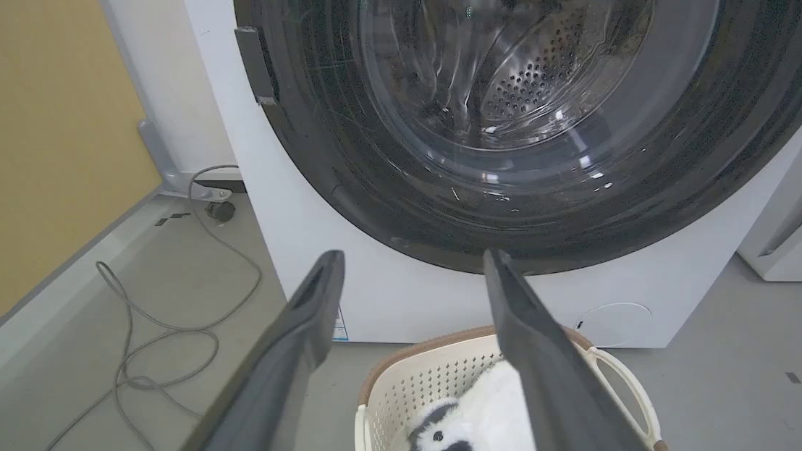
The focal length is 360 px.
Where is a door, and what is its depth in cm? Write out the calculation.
Position in the image: (339, 153)
Opposite edges: (275, 131), (794, 131)
Span in pixels = 794 − 275 = 519 px
True span ≈ 46.8 cm
Depth = focal length × true span ÷ span in pixels = 360 × 46.8 ÷ 519 = 32.5 cm
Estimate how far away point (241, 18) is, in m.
0.28
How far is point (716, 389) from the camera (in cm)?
54.2
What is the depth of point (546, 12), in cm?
32.9
